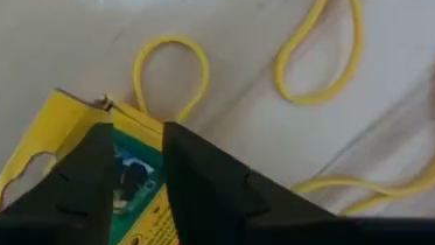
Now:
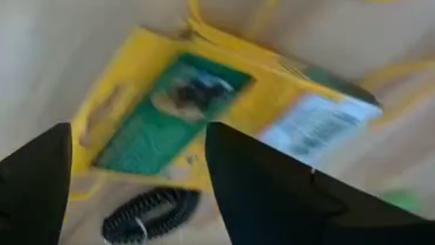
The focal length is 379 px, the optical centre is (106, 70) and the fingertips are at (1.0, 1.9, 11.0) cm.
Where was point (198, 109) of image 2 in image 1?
[123, 197]
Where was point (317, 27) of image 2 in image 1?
[247, 126]
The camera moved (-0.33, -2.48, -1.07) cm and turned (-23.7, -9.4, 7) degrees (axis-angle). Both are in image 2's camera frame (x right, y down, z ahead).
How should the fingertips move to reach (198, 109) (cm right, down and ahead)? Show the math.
In image 1: (123, 197)
Lens distortion: small
Corrected for the turn = (123, 197) rotated by (23.7, 9.4, -7) degrees = (190, 30)
Disparity in y = 30 - 109 = -79 px
Pixels from centre = 30 - 70 = -40 px
Depth = (focal length * move down - pixels from centre * move ahead) / disparity = (379 * (-2.48) - (-40) * (-1.07)) / (-79) = (-939.92 - 42.8) / (-79) = -982.72 / (-79) = 12.4 cm
Right of the camera = (x - centre x) * depth / focal length = (198 - 106) * 12.4 / 379 = 3.0 cm
Down from the camera = (y - centre y) * depth / focal length = (109 - 70) * 12.4 / 379 = 1.3 cm
From the fingertips = (right, down, depth) - fingertips = (3.0, 1.3, 12.4) - (1.0, 1.9, 11.0) = (2.0, -0.6, 1.4) cm
If I closed now, would that point be between the fingertips? no
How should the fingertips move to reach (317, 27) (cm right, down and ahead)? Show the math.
In image 1: (247, 126)
Lens distortion: small
Corrected for the turn = (247, 126) rotated by (23.7, 9.4, -7) degrees = (327, -60)
Disparity in y = -60 - 27 = -87 px
Pixels from centre = -60 - 70 = -130 px
Depth = (focal length * move down - pixels from centre * move ahead) / disparity = (379 * (-2.48) - (-130) * (-1.07)) / (-87) = (-939.92 - 139.1) / (-87) = -1079.02 / (-87) = 12.4 cm
Right of the camera = (x - centre x) * depth / focal length = (317 - 106) * 12.4 / 379 = 6.9 cm
Down from the camera = (y - centre y) * depth / focal length = (27 - 70) * 12.4 / 379 = -1.4 cm
From the fingertips = (right, down, depth) - fingertips = (6.9, -1.4, 12.4) - (1.0, 1.9, 11.0) = (5.9, -3.3, 1.4) cm
If I closed now, would that point be between the fingertips? no
